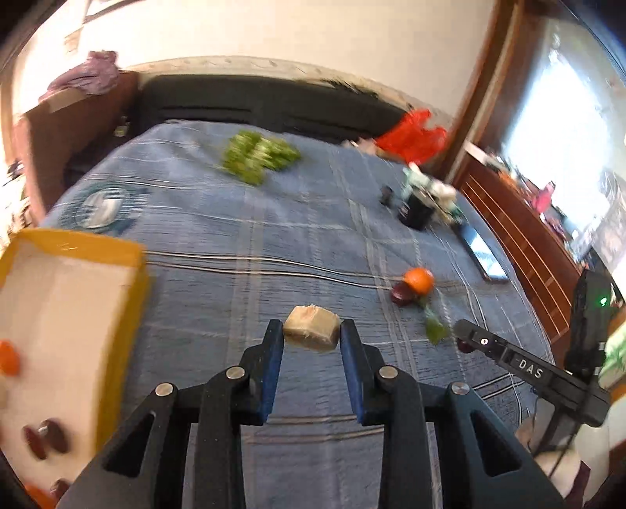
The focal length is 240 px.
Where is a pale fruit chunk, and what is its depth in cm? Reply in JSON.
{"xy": [312, 325], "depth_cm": 11.3}
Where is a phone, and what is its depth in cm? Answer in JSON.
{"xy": [492, 271], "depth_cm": 33.5}
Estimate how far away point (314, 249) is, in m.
0.28
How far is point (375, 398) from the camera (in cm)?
6.6
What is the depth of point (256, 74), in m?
1.14
